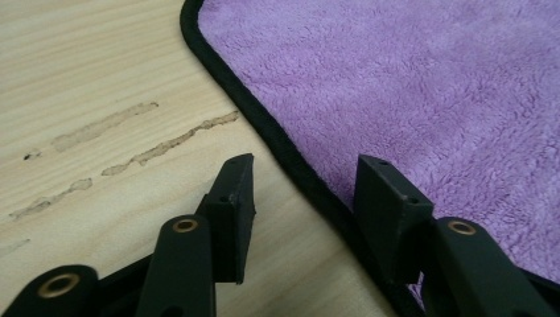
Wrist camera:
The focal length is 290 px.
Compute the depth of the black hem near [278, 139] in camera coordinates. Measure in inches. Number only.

4.9

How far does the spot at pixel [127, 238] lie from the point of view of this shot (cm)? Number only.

10.5

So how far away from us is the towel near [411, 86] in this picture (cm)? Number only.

14.5

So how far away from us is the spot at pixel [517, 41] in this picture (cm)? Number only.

16.1

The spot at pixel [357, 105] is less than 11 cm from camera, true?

No.

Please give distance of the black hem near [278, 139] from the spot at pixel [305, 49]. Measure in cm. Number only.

6.0

